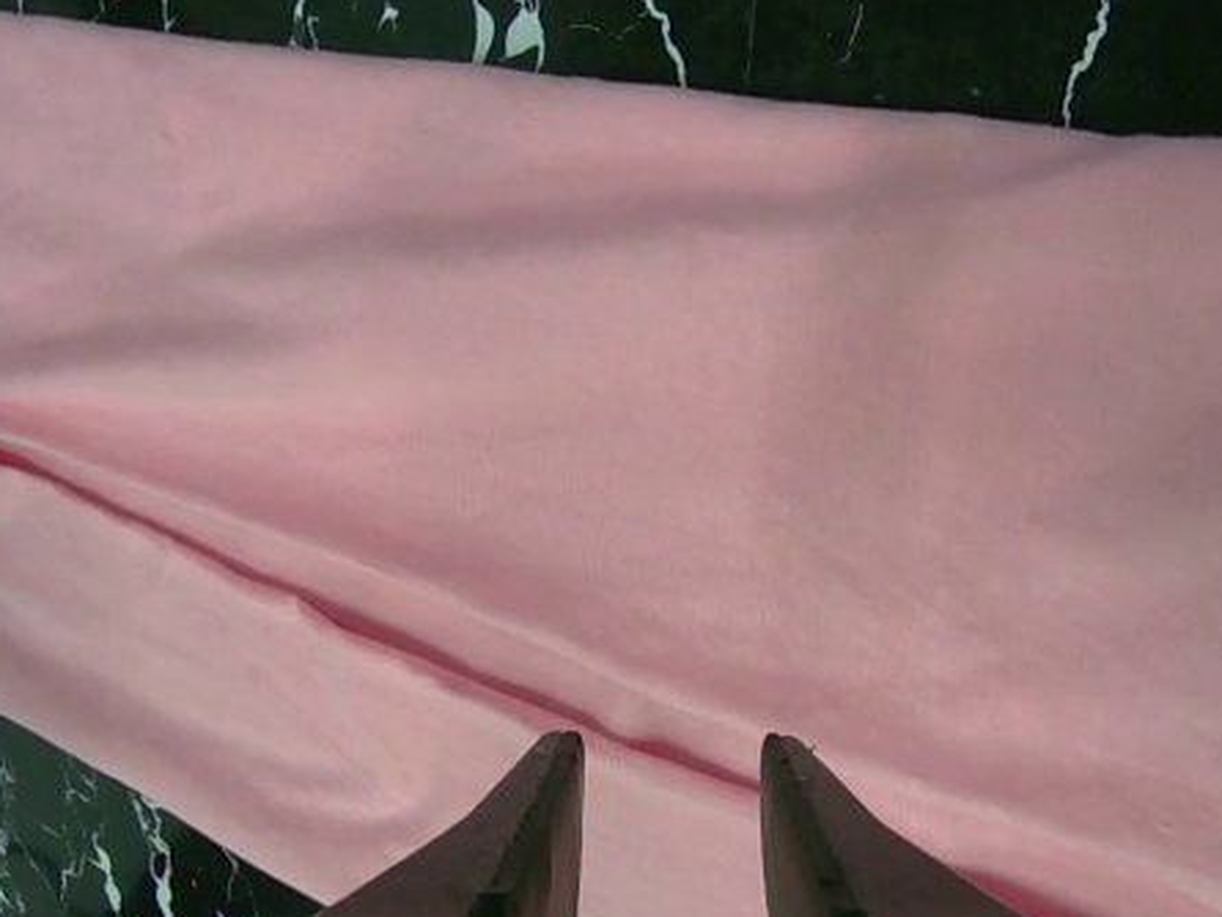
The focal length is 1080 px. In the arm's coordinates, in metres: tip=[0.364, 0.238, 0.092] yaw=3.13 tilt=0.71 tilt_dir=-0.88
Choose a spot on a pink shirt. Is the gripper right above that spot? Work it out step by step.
Pink shirt: pixel (698, 413)
Where the gripper would land: (862, 594)
Gap right in the image ≈ -0.034 m
Gap up in the image ≈ 0.034 m
Image right, in the arm's axes = (cos(yaw), sin(yaw)) = (cos(3.13), sin(3.13)) = (-1.000, 0.012)
Image up, in the arm's axes = (-sin(yaw), cos(yaw)) = (-0.012, -1.000)
Move = gap right · image right + gap up · image up = -0.034 · (-1.000, 0.012) + 0.034 · (-0.012, -1.000) = (0.034, -0.034) m
Goal = tip + move = (0.364, 0.238) + (0.034, -0.034) = (0.398, 0.204) m
Distance to move = √(0.034² + (-0.034)²) = 0.048 m
Lined up (within 0.02 m)? 0.048 ≥ 0.02, so no
